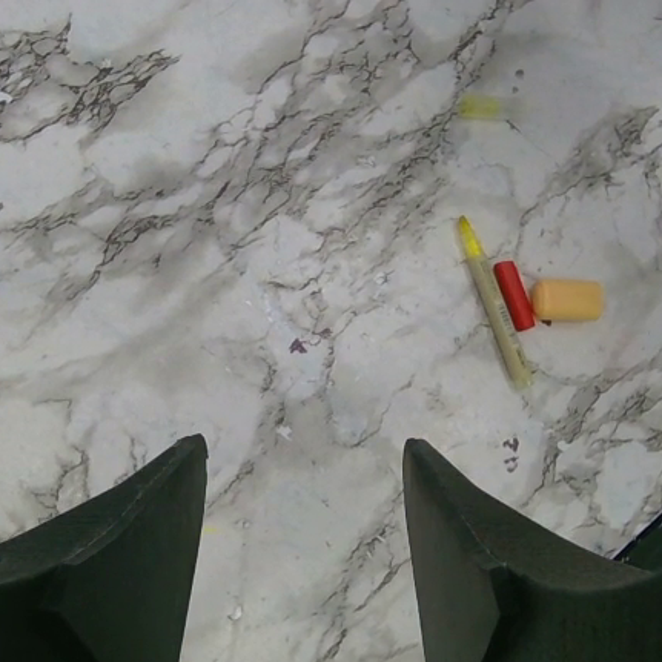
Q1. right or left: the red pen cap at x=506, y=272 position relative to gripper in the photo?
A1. right

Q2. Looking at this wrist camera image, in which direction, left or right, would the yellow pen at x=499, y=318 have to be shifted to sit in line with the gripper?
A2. left

